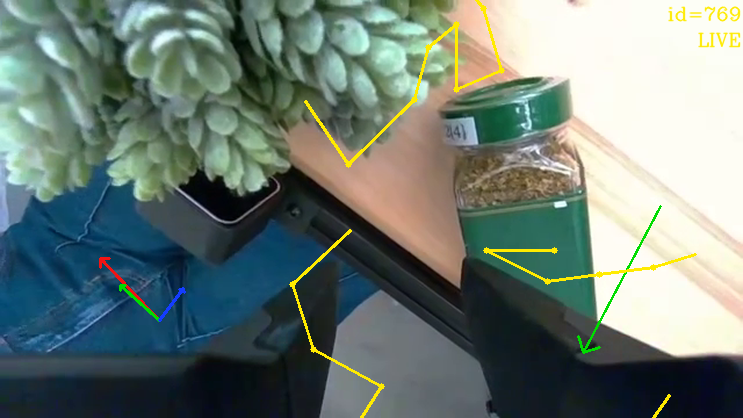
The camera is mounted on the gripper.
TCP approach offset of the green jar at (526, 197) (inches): 0.8
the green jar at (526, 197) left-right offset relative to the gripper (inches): 1.6 to the right
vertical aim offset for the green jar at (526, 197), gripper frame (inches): 0.7 up
